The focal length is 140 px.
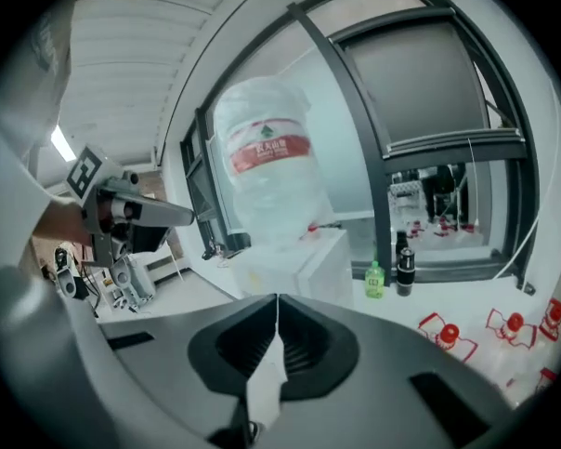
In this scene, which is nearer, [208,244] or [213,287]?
[213,287]

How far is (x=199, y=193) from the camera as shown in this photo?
215.3 centimetres

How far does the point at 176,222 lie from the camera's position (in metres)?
0.166

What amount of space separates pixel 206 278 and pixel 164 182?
2266mm

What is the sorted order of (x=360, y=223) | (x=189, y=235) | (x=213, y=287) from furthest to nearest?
(x=189, y=235) > (x=213, y=287) > (x=360, y=223)

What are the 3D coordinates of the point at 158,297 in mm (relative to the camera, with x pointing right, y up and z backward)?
(-2023, -1196, -1728)

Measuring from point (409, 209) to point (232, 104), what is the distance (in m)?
0.991

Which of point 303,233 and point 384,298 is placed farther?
point 384,298

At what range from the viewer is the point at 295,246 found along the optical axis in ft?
1.147

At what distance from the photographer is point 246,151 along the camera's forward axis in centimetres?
29.0

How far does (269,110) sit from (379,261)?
2.737ft

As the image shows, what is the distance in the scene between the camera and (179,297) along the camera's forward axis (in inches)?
66.40

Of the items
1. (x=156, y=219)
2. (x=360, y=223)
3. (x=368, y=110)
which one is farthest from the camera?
(x=360, y=223)

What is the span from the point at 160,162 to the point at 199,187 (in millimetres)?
1677

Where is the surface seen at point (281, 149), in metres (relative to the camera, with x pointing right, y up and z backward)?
(0.003, 0.164, -0.284)

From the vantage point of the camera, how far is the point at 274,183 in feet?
1.010

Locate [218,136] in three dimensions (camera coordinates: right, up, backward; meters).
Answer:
(-0.166, 0.238, -0.324)

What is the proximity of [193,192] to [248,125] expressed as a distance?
2500mm

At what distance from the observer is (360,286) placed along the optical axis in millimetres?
746

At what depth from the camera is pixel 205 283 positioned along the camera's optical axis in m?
2.052

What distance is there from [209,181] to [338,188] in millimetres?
1555

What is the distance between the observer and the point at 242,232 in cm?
174.7

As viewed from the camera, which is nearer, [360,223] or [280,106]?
[280,106]
